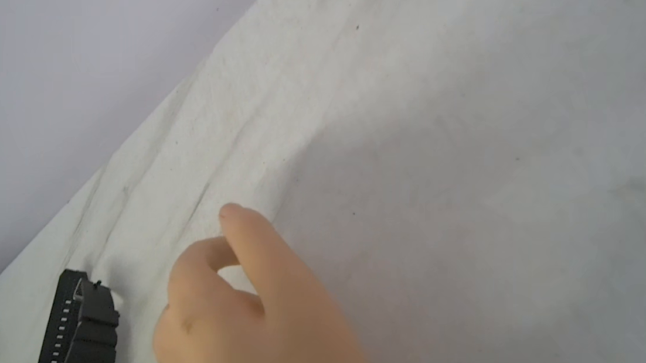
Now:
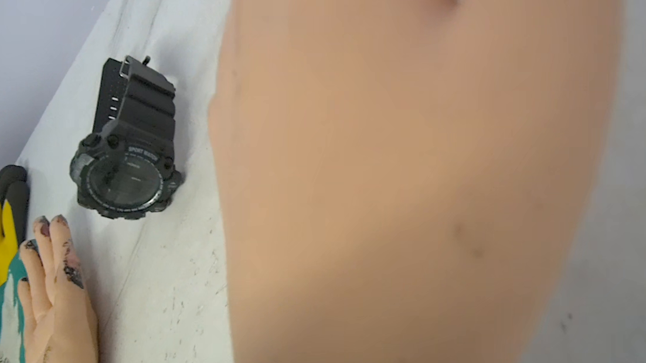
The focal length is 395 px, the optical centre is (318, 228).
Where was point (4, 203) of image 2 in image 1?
out of view
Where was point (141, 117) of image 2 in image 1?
[86, 355]
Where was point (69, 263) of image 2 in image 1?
out of view
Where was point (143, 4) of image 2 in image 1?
[102, 217]
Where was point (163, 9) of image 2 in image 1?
[117, 230]
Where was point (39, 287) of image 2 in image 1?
out of view
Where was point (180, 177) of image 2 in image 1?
out of view
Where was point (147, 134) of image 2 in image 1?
out of view
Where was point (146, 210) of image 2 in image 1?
out of view
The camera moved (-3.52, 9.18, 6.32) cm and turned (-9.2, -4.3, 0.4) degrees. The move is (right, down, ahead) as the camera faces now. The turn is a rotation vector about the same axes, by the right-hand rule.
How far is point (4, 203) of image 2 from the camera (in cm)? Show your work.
Match in image 1: out of view, so can't triangulate
Depth ≈ 43.1 cm
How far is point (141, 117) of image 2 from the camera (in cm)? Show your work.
Match in image 1: (86, 355)
Lens distortion: small, but non-square pixels can throw off triangulation
Depth ≈ 21.2 cm
